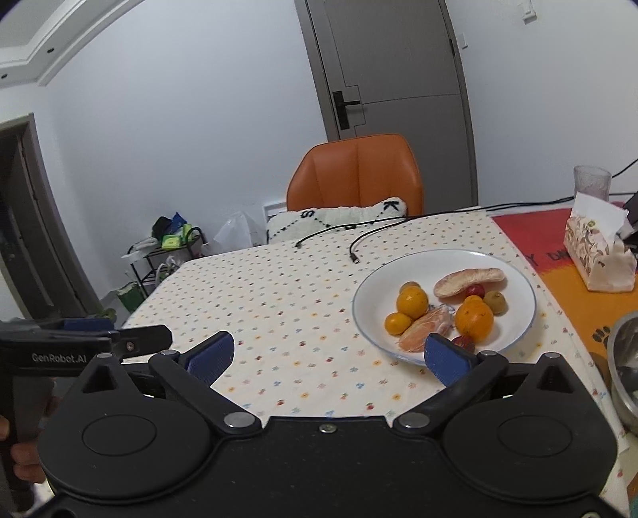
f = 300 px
The spot at pixel <233, 391> sits 0.30 meters from the camera.
In this image, the depth of the spot at pixel <336, 161> is roughly 0.99 meters.
In this image, the depth of the spot at pixel <286, 352> is roughly 0.34 meters.
Checking the spot at pixel <227, 61> against the spot at pixel <420, 332>, the farther from the camera turns out to be the spot at pixel <227, 61>.
